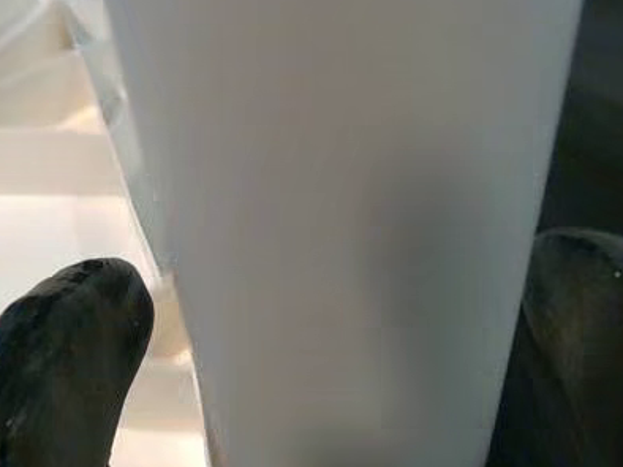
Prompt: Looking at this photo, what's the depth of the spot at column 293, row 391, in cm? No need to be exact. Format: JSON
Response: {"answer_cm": 7}

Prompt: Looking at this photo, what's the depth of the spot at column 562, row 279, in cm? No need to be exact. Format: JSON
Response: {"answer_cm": 9}

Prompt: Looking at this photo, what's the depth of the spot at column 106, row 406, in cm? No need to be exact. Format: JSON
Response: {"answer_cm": 8}

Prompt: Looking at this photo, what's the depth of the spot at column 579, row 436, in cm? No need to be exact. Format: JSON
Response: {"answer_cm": 8}

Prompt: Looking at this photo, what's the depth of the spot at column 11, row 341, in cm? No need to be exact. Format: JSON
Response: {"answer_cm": 7}

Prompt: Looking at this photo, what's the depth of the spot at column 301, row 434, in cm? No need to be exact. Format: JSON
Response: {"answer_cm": 7}

